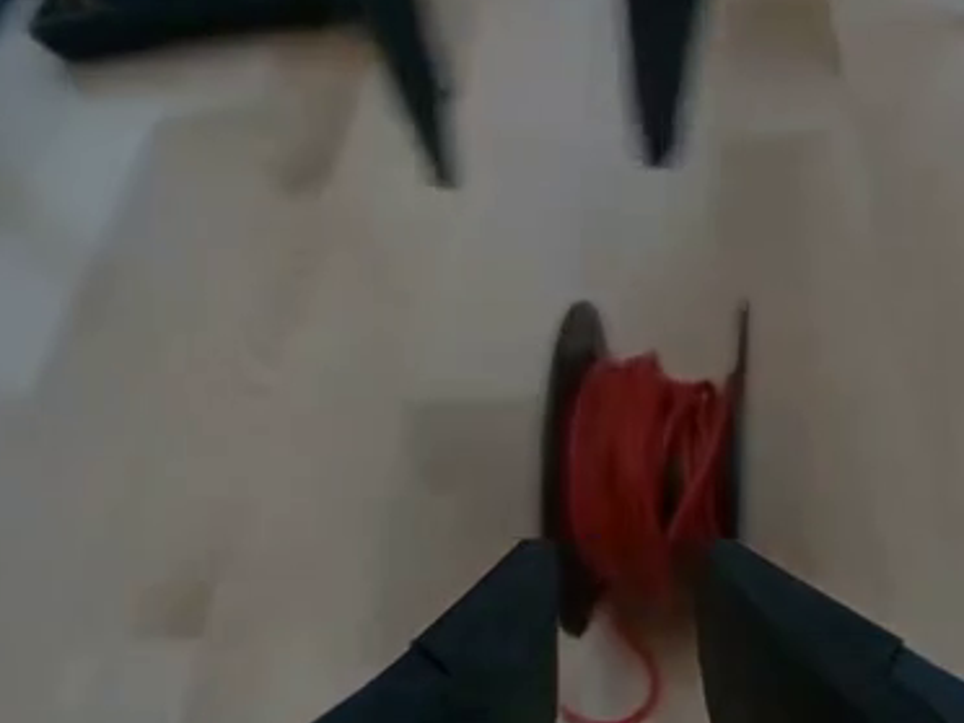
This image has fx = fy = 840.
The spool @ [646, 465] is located 4.8 centimeters from the end effector's fingertips.
